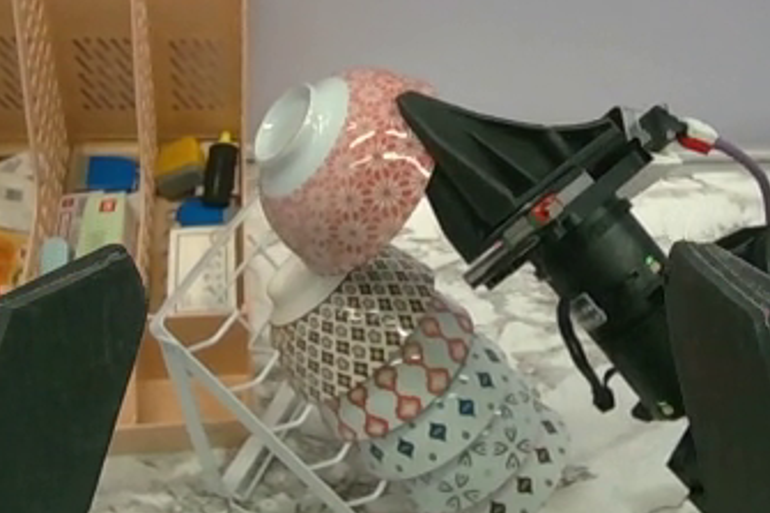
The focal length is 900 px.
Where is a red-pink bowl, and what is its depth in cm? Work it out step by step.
Location: (350, 173)
Opposite edges: (334, 76), (352, 268)
Span in pixels = sqrt((352 - 334)^2 + (268 - 76)^2) = 193 px
Physical span ≈ 9.7 cm
Depth = focal length * physical span / span in pixels = 900 * 9.7 / 193 = 45.2 cm
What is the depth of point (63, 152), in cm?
80.3
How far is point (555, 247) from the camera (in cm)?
43.7
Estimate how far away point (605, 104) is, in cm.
94.3
